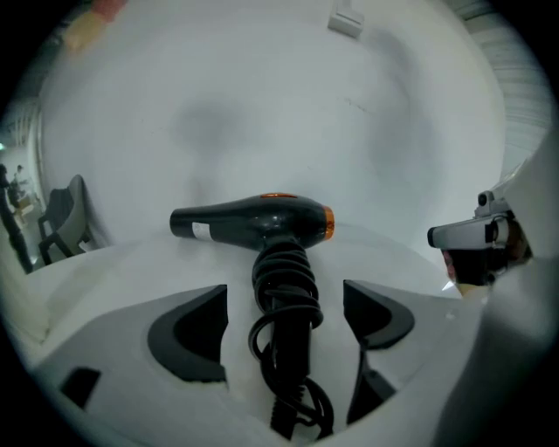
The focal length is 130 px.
Q: Which one is farther, camera-wise: the spot at pixel (369,155) or the spot at pixel (370,202)?
A: The spot at pixel (370,202) is farther.
Q: what depth is the spot at pixel (234,150) at
A: Somewhere near 0.284 m.
Q: What's the range from the camera to the spot at pixel (366,238)?
A: It's 0.305 m away.
Q: i need the depth for the spot at pixel (321,201)
A: Roughly 0.345 m.
Q: how far between the spot at pixel (234,150) and the spot at pixel (368,180)
A: It comes to 0.360 m.
Q: Depth to the spot at pixel (263,179), please.
A: About 0.317 m from the camera.
Q: Given 0.16 m, is the spot at pixel (368,180) nearer the camera than that?
A: No.
